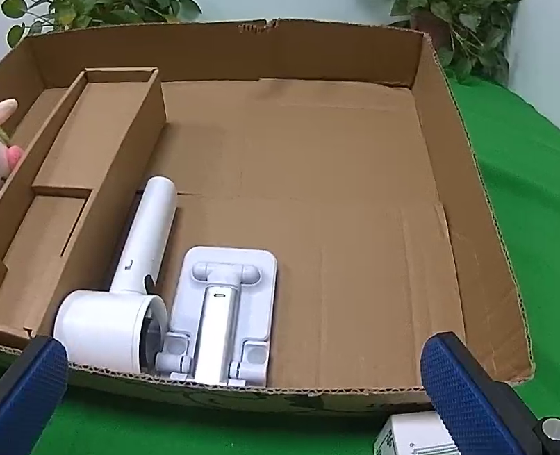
Does pixel 27,227 or pixel 303,126 sit farther from the camera? -> pixel 303,126
Length of the straight line joining pixel 458,170 and pixel 273,81, in cm? Roughly is fine. -> 21
Depth reading at the white hair dryer at 138,273, in cm? Roughly is fine. -> 25
Between the white folding phone stand at 228,307 and the cardboard insert at 102,141, which is at greater depth? -> cardboard insert
Next: the shallow cardboard box at 471,175 or pixel 466,403, which is closer to the camera? -> pixel 466,403
How far is it from the shallow cardboard box at 471,175 over to the cardboard insert at 102,141, in cm? Roughly is fine. -> 27
Looking at this photo, is pixel 7,287 farther from the camera than pixel 458,170? -> No
